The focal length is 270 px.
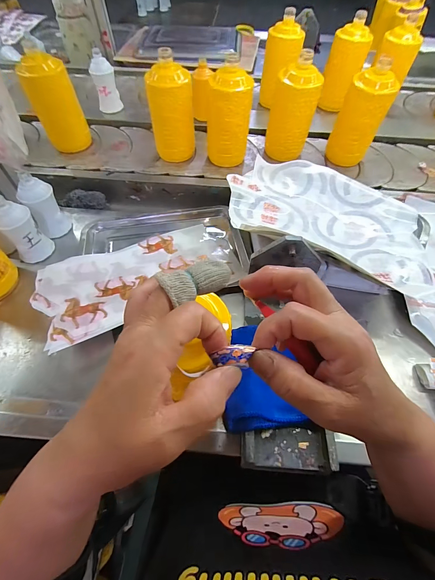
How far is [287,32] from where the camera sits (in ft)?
2.088

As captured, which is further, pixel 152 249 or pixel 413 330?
pixel 152 249

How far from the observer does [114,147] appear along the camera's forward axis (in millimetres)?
647

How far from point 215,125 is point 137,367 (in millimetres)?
553

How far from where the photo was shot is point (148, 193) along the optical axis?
580mm

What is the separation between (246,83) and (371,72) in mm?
236

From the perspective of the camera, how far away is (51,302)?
411 millimetres

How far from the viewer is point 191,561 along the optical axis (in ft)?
0.732

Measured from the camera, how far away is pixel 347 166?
624 mm

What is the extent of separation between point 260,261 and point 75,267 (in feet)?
1.021

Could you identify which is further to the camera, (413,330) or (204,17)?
(204,17)

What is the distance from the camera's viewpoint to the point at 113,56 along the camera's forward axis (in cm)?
86.6

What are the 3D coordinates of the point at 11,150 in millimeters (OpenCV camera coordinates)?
(-303, -205, 399)

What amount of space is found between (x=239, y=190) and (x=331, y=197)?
18.1cm

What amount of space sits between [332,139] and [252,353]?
2.056ft

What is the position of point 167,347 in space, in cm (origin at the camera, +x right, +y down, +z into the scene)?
(-2.8, 3.2, 15.2)

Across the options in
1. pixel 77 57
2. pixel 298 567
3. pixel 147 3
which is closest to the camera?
pixel 298 567

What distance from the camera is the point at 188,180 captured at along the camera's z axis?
1.864 ft

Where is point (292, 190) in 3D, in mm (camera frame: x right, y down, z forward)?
(145, -192, 525)

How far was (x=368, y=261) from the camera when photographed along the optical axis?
426 millimetres

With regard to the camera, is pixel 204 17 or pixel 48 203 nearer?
pixel 48 203

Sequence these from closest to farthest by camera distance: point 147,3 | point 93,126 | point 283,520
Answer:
point 283,520, point 93,126, point 147,3
